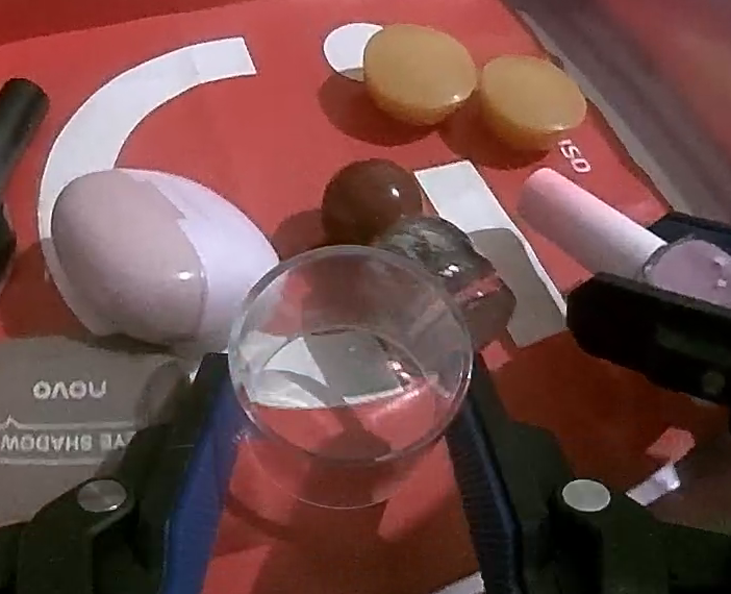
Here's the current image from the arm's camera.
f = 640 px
[request] How far away does the surface at (377, 514) sit from the point where this was shot?
(A) 13.4cm (B) 8.9cm
[reply] A
[request] Camera-to-surface at (348, 115) range?
(A) 2.1cm (B) 9.6cm (C) 20.4cm (D) 4.5cm
[reply] C
[request] In this picture, how far from the camera is the surface at (15, 499)?
(A) 19.8cm (B) 39.0cm (C) 5.1cm (D) 10.1cm
[reply] D
